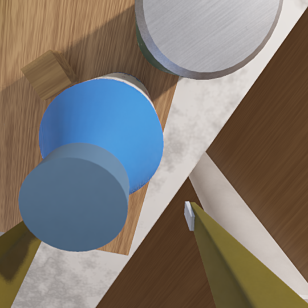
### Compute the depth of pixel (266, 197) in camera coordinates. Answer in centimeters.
52.0 centimeters

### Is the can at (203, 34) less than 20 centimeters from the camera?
Yes

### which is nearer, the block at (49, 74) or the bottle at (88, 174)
The bottle

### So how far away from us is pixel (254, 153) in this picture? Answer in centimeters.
63.1 centimeters

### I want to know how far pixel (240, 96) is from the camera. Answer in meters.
0.249 meters

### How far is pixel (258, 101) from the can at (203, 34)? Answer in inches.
26.8 inches

